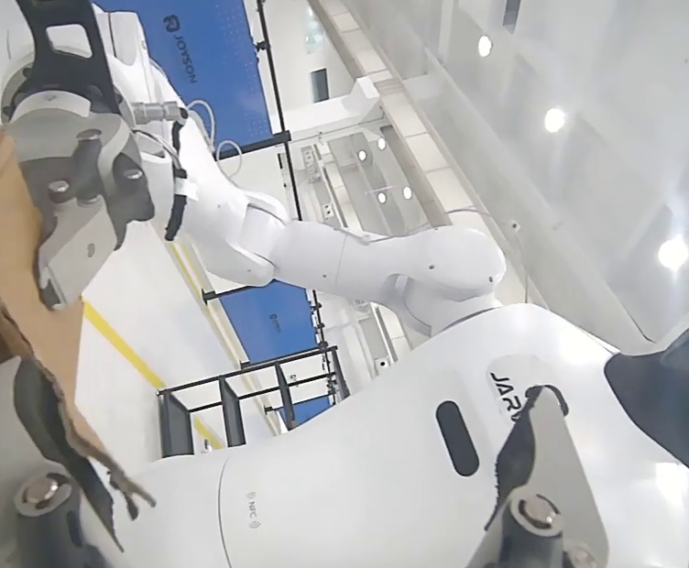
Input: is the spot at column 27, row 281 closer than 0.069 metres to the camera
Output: nope
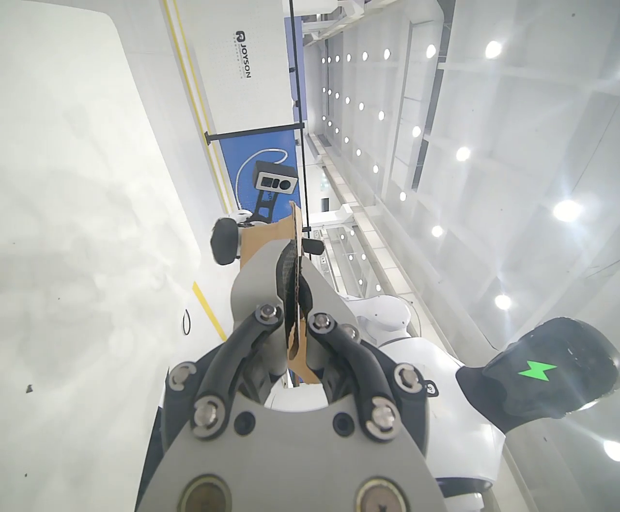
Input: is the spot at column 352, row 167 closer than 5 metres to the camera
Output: nope
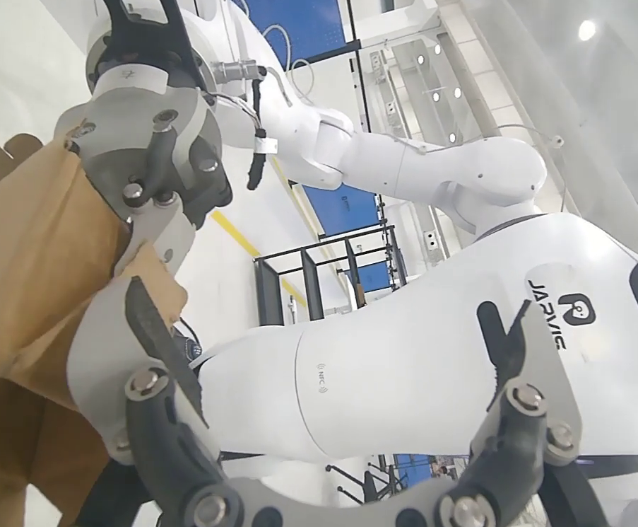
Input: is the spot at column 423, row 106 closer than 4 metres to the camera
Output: nope
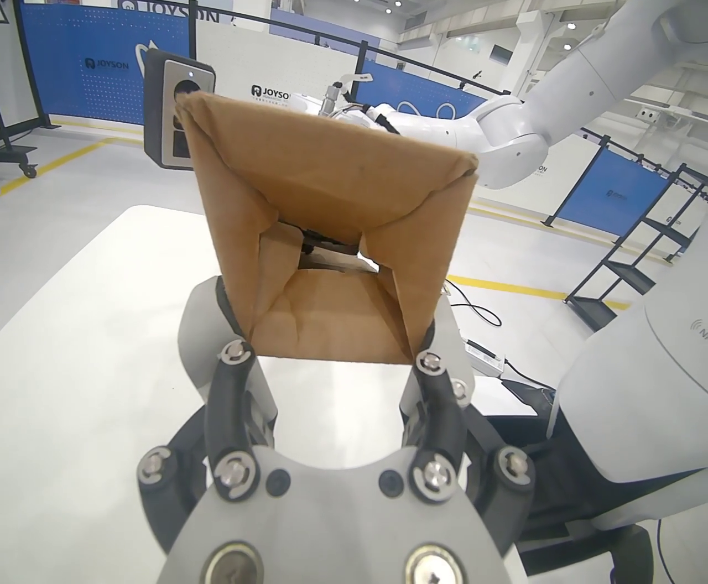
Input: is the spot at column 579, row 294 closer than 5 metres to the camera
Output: yep
